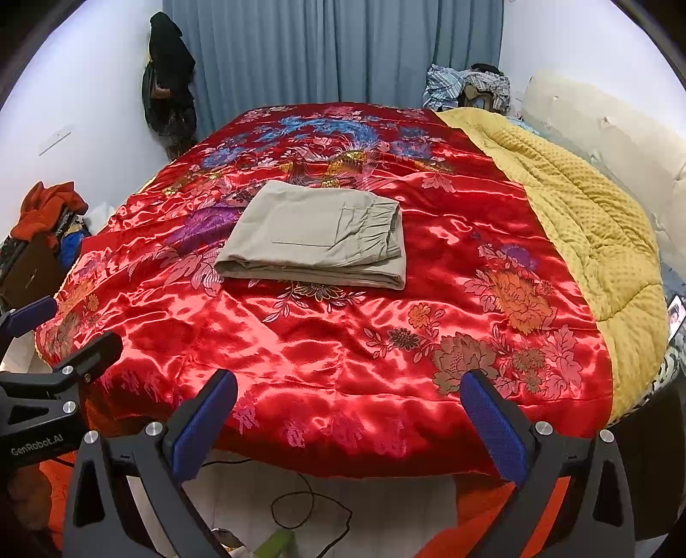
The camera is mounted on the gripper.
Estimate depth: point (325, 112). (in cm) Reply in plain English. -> Point (325, 112) lies at roughly 114 centimeters from the camera.
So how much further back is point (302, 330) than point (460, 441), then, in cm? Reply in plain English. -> Seen from the camera, point (302, 330) lies further off than point (460, 441) by about 10 centimeters.
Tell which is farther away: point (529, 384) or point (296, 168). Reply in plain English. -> In terms of distance to the camera, between point (529, 384) and point (296, 168) the larger belongs to point (296, 168).
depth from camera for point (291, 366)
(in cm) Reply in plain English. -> The camera's distance to point (291, 366) comes out to 30 centimeters.
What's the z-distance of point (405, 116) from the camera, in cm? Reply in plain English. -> The camera is separated from point (405, 116) by 110 centimeters.
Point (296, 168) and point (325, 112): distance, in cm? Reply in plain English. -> From point (296, 168) to point (325, 112) it is 82 centimeters.
